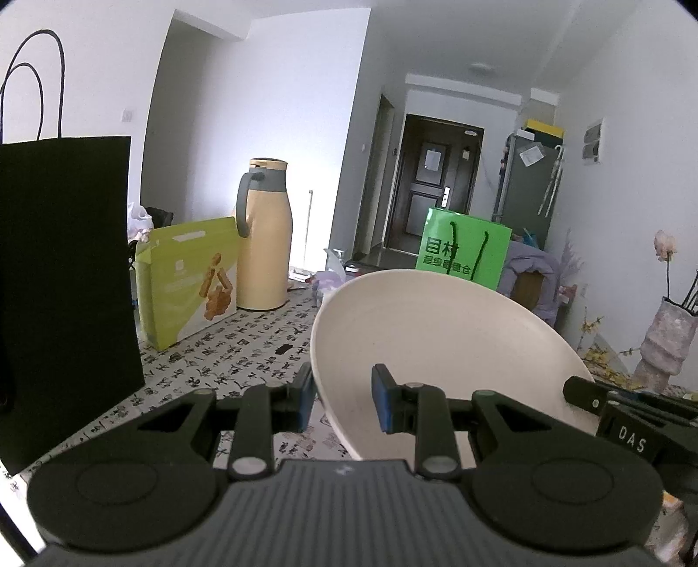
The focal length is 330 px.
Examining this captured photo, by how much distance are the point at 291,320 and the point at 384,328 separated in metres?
0.491

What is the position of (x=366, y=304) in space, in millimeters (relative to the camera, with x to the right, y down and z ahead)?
(13, 9, 214)

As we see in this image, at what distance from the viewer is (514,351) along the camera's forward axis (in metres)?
0.220

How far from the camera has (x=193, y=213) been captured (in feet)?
11.458

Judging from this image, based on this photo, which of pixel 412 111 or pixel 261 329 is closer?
pixel 261 329

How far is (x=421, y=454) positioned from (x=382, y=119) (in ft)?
14.416

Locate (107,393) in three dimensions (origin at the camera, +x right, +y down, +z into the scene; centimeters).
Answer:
(-31.0, 13.5, 32.6)

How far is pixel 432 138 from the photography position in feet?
14.999

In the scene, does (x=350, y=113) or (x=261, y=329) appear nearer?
(x=261, y=329)

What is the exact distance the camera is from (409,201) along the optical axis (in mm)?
4992

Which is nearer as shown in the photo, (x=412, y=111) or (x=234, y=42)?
(x=234, y=42)

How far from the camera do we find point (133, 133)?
2.040 metres

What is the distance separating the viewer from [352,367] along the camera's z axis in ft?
0.578

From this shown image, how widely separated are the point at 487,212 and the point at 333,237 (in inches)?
106.92

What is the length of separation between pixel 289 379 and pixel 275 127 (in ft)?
9.938

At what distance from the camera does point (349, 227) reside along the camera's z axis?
3.535m

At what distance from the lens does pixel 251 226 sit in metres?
0.632
